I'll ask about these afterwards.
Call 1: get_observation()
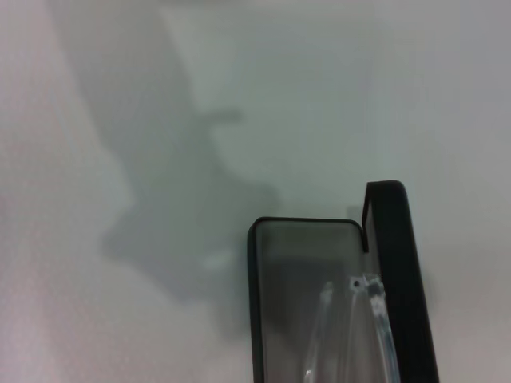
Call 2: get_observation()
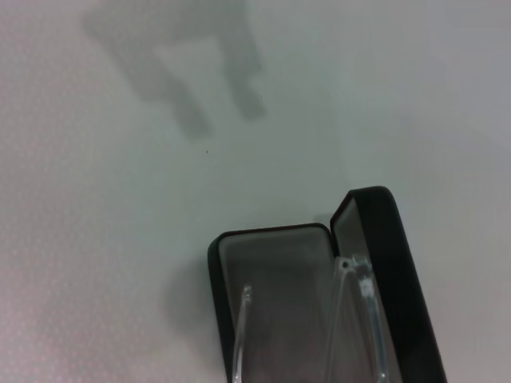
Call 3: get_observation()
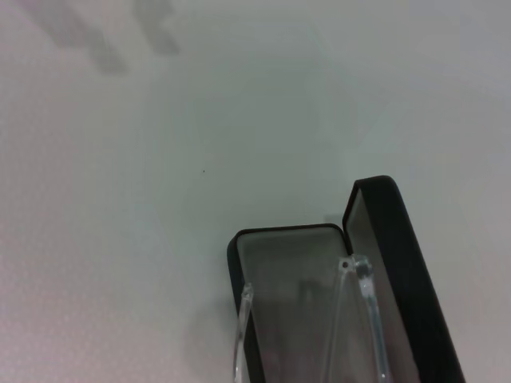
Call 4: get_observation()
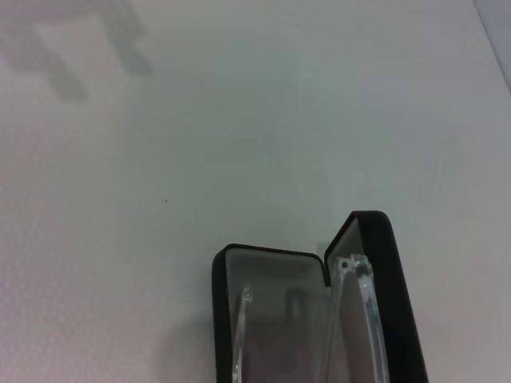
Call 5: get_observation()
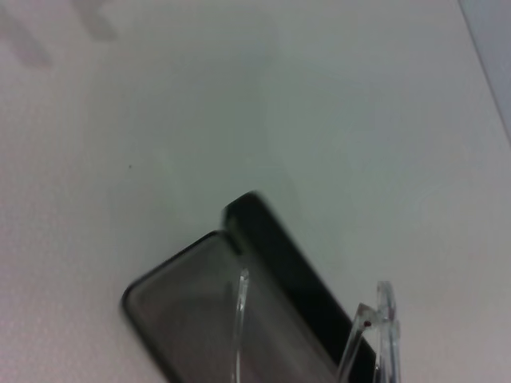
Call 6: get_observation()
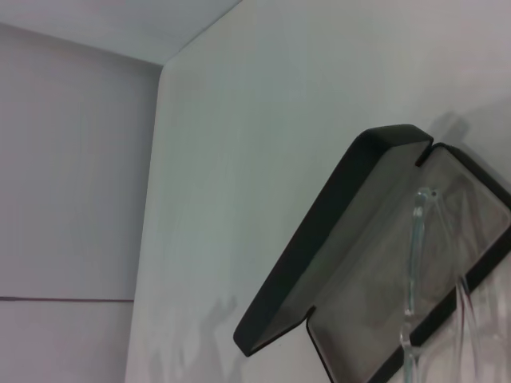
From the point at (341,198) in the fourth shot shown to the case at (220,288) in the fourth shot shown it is 11.3 cm.
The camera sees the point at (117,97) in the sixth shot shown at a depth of 71.2 cm.
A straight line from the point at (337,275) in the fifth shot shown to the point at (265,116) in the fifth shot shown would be 11.6 cm long.
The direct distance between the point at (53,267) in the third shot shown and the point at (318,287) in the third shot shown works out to 12.3 cm.
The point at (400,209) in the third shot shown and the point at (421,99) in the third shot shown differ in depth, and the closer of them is the point at (400,209) in the third shot shown.
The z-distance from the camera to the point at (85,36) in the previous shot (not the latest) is 29.1 cm.
